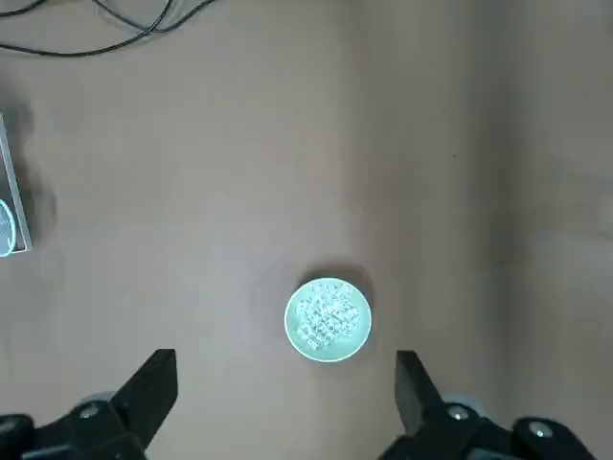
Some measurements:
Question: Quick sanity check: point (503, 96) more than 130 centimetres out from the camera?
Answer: no

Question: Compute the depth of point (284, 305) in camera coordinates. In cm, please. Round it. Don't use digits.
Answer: sixty-three centimetres

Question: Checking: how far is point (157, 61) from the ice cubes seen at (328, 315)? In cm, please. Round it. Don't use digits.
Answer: fifty centimetres

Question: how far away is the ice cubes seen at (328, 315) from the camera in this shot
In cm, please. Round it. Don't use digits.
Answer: sixty-one centimetres

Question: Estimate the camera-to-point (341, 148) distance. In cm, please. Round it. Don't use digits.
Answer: sixty-one centimetres

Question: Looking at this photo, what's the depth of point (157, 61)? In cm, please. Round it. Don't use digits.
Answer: sixty centimetres

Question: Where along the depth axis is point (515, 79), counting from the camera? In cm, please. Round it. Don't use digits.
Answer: sixty centimetres

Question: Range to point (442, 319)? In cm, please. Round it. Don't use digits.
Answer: sixty-three centimetres

